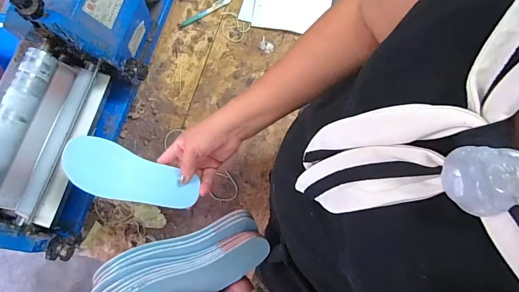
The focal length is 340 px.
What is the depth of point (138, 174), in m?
0.511
